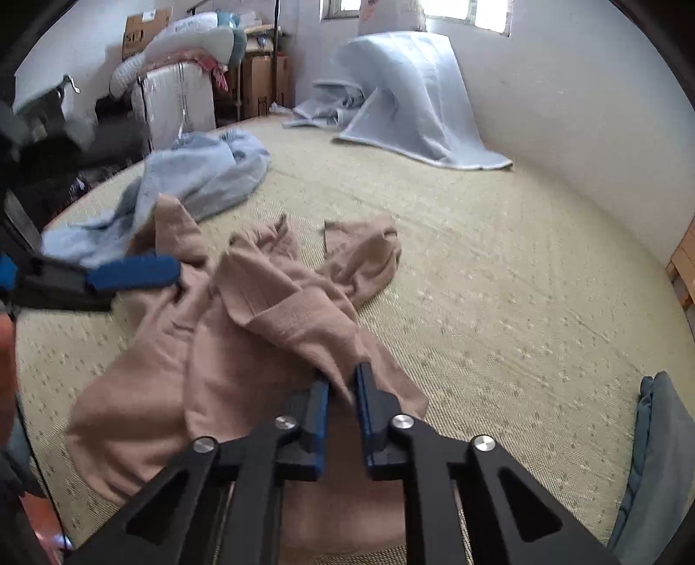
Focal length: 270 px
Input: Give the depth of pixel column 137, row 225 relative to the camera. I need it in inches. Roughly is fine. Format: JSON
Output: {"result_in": 11}
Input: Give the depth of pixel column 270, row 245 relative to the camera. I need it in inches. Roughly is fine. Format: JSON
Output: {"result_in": 11}
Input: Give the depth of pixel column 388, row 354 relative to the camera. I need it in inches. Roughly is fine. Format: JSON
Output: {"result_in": 8}
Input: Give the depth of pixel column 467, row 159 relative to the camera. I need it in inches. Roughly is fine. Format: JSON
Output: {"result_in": 24}
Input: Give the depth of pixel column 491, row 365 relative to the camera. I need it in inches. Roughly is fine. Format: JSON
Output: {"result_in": 9}
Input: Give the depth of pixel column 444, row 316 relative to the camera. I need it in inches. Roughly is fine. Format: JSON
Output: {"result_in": 10}
